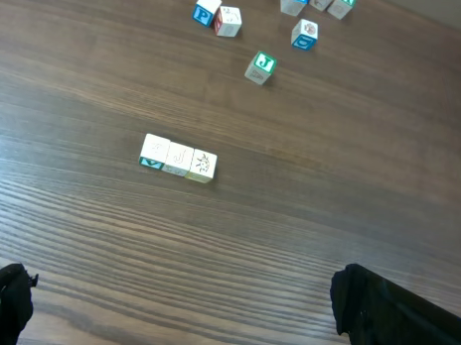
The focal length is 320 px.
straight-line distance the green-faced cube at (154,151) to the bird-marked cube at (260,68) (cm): 20.3
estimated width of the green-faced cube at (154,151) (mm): 29
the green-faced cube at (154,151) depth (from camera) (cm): 37.9
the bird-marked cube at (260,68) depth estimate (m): 0.457
